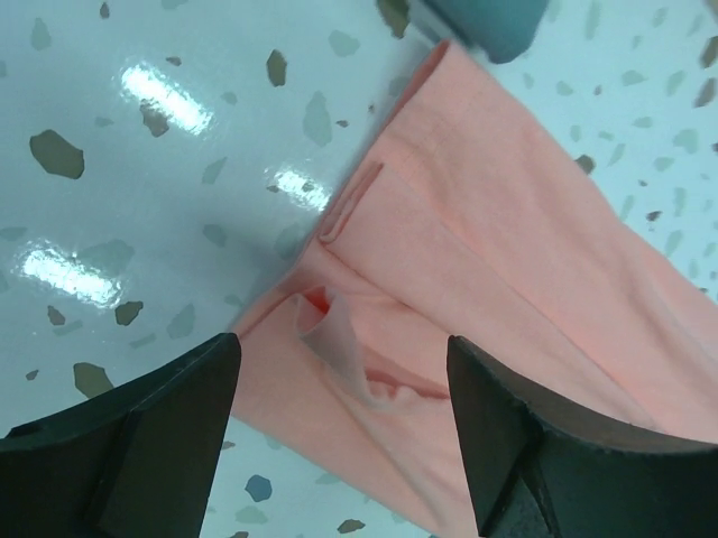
pixel x=692, y=306 vs pixel x=126, y=225 nearer camera: Pixel x=126, y=225.
pixel x=268, y=89 distance to camera: 7.1 inches.
pixel x=692, y=306 to pixel x=254, y=55 dist: 12.3 inches.
pixel x=250, y=28 camera depth: 6.8 inches.
farther target (pixel x=442, y=420, pixel x=475, y=420): Pixel x=442, y=420.
sensor-to-pixel x=254, y=55 distance: 6.9 inches.
line length pixel x=126, y=225 to pixel x=268, y=89: 3.1 inches.
